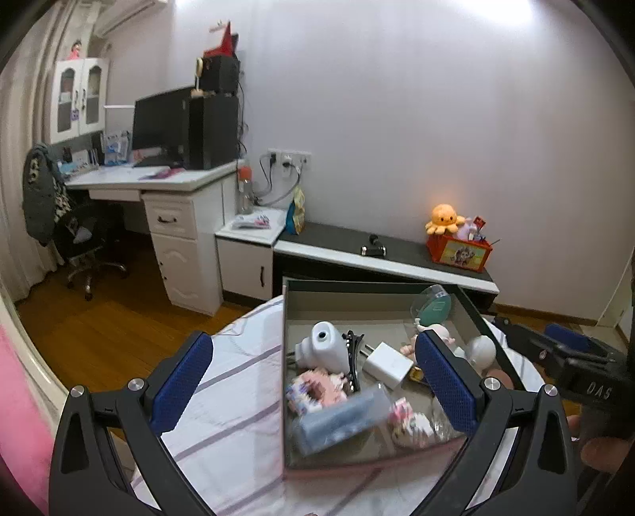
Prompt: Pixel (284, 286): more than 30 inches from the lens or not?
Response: no

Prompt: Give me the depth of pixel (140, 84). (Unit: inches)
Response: 42.7 inches

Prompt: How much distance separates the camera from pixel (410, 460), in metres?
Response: 0.156 metres

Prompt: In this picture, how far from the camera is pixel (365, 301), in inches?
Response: 13.6 inches

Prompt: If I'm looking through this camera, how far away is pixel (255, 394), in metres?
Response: 0.234 metres

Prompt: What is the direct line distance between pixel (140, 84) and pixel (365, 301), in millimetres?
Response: 2032 millimetres

